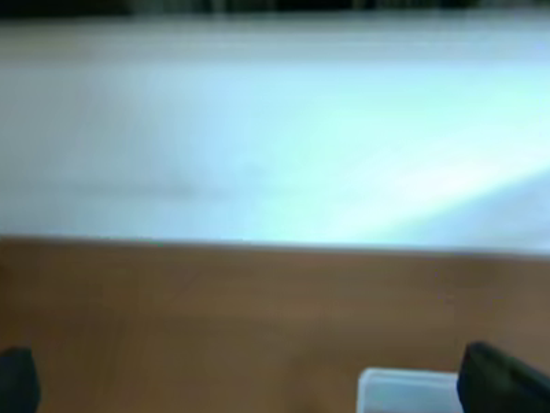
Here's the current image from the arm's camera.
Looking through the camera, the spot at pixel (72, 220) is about 781 mm away.
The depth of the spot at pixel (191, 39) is 538 mm.
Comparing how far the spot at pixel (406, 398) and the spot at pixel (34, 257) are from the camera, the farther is the spot at pixel (34, 257).
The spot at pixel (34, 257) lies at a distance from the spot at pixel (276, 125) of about 507 mm.
